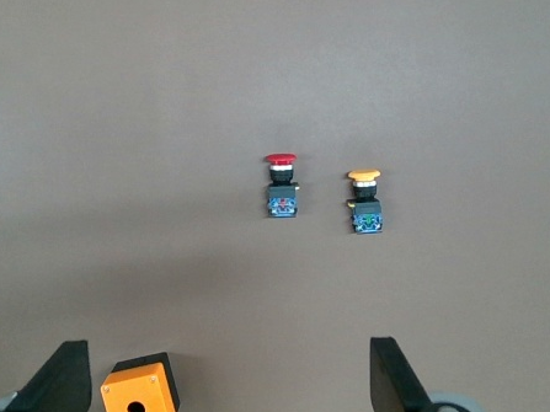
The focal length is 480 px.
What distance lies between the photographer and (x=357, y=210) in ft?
1.94

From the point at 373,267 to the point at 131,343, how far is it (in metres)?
0.34

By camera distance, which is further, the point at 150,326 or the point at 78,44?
the point at 150,326

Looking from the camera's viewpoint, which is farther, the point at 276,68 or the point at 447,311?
the point at 447,311

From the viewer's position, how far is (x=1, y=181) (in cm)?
60.5

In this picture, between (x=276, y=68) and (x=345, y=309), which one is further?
(x=345, y=309)

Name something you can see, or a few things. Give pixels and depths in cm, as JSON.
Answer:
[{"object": "red-capped button", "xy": [283, 185], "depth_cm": 59.6}, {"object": "orange box", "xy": [137, 397], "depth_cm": 58.5}]

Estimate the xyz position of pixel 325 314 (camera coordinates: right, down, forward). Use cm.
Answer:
(6.6, 14.2, 64.1)

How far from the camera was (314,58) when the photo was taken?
0.59m

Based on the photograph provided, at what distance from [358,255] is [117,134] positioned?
1.142ft

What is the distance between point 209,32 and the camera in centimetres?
58.2

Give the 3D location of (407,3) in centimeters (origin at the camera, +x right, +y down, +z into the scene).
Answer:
(16.6, -25.4, 58.2)

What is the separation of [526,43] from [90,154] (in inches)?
22.49

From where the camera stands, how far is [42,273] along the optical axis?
0.62 metres

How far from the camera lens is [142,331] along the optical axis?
63.8cm

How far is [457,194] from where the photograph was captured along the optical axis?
0.62 m

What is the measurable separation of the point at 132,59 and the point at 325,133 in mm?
262

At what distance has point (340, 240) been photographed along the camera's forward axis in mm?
626
